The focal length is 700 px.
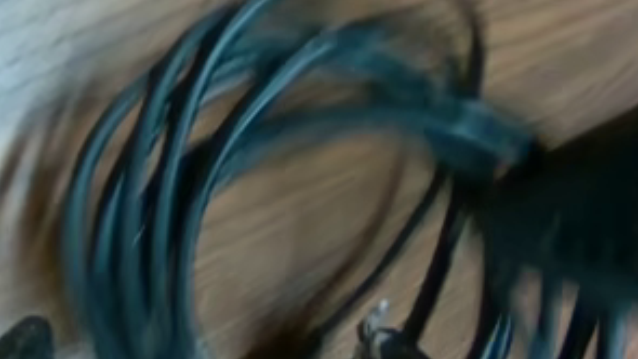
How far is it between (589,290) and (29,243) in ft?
0.410

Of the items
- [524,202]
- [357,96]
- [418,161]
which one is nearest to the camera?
[524,202]

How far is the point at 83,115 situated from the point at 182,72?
2.9 cm

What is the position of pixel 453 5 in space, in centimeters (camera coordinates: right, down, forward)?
(4.7, -6.2, 25.4)

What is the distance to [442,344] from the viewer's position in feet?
0.849

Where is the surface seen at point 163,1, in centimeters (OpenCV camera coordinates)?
(-4.3, -4.9, 18.6)

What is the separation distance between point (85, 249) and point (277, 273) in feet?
0.207

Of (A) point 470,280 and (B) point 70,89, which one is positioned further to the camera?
(A) point 470,280

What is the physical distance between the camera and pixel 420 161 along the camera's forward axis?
247 mm

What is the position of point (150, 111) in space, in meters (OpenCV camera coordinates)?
(-0.043, -0.017, 0.176)

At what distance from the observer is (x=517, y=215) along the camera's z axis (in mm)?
147

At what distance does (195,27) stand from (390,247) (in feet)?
0.326

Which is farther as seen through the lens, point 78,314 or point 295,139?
point 295,139

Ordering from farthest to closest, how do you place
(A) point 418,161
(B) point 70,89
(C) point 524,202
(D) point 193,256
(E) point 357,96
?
(A) point 418,161 → (E) point 357,96 → (D) point 193,256 → (B) point 70,89 → (C) point 524,202

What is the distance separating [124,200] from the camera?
16.6cm

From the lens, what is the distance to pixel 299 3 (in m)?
0.214

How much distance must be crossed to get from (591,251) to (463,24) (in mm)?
133

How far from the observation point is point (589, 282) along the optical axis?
144 millimetres

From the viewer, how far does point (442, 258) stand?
0.842 ft

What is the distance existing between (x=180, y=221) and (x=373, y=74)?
81mm

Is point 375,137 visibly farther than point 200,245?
Yes

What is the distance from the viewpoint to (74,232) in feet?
0.565

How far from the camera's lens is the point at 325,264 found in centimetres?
22.5
